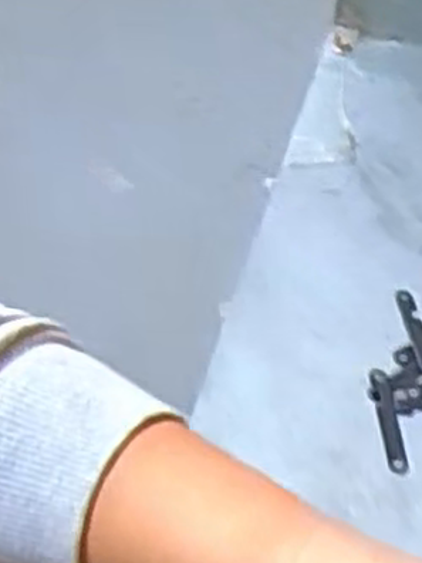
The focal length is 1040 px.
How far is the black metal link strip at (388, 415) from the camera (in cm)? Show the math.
Edges: (375, 369), (403, 474)
Real size ≈ 4.8 cm
Apparent size = sqrt((403 - 375)^2 + (474 - 369)^2) = 109 px
Depth = focal length * real size / apparent size = 1040 * 4.8 / 109 = 45.8 cm
